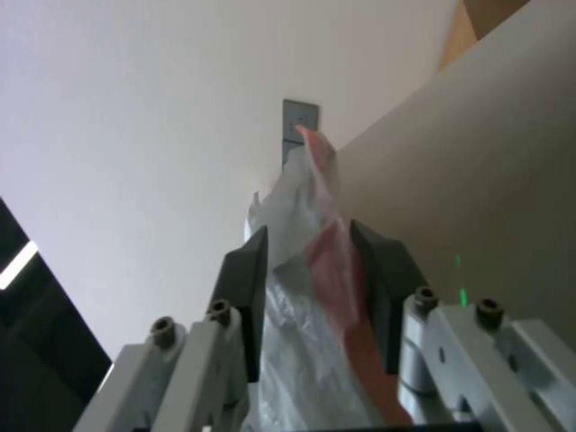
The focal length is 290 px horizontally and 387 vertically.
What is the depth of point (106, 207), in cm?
116.0
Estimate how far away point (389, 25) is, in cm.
59.0
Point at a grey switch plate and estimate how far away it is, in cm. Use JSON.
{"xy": [297, 113], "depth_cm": 74.4}
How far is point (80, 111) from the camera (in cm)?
91.7
